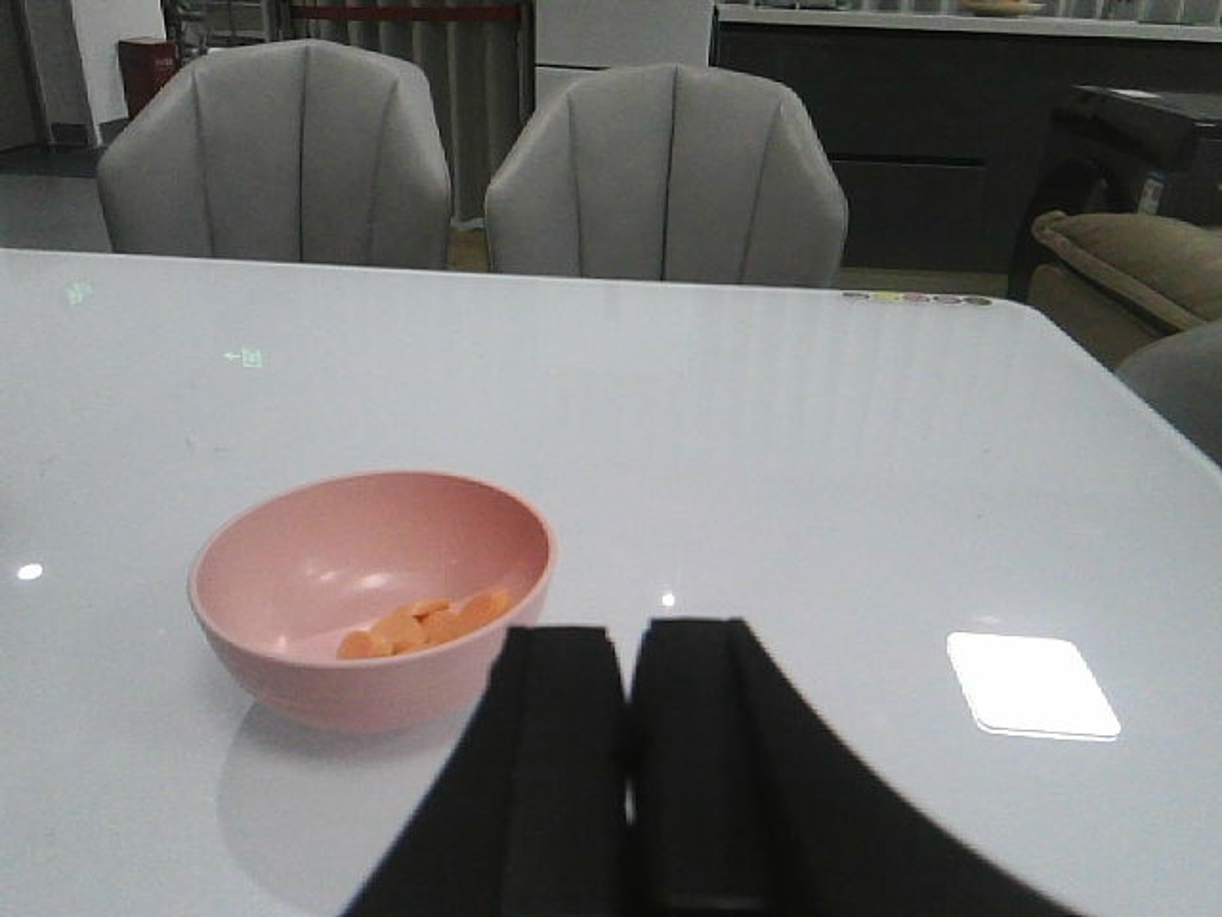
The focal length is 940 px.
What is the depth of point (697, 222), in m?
1.28
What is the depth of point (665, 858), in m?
0.07
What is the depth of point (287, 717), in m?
0.33
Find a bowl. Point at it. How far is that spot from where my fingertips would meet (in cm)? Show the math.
Where the fingertips would meet: at (629, 694), depth ≈ 11.7 cm
Bowl: at (325, 558), depth ≈ 39.8 cm
Forward = object depth − fingertip depth = 39.8 − 11.7 = 28.1 cm
Right of the fingertips ≈ -12.1 cm
Down from the fingertips ≈ 2.0 cm
Total distance = √(forward² + right² + down²) = √(28.1² + (-12.1)² + 2.0²) = 30.7 cm
